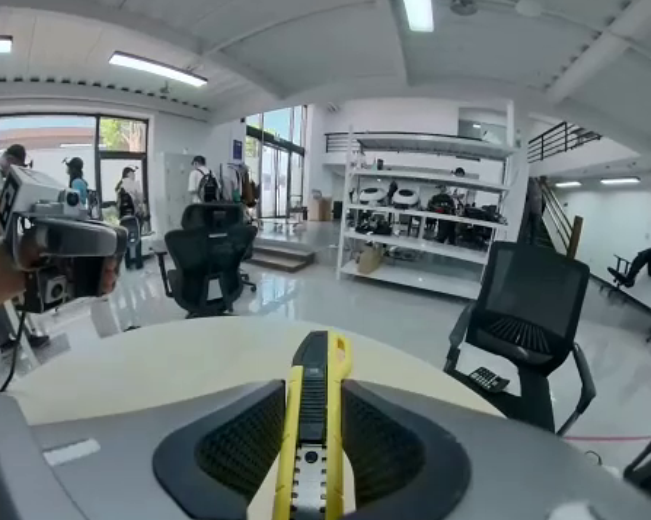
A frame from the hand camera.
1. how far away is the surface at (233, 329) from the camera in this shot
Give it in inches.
19.6 in
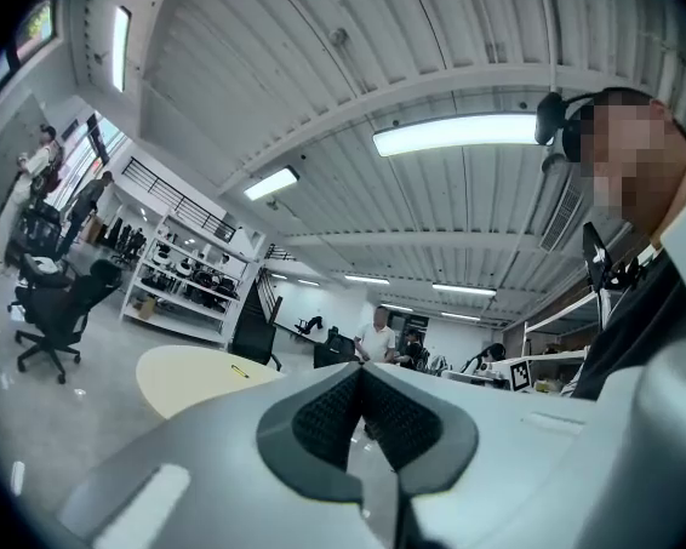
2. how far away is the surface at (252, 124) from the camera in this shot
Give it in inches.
64.0 in
